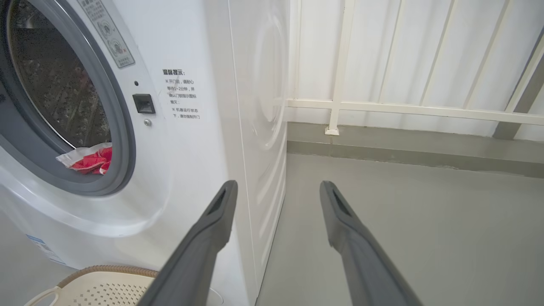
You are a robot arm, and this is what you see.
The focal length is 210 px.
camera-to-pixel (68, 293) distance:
38 cm
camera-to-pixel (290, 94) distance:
104 cm
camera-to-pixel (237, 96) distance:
24 cm
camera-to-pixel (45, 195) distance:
39 cm
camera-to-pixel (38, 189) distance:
38 cm
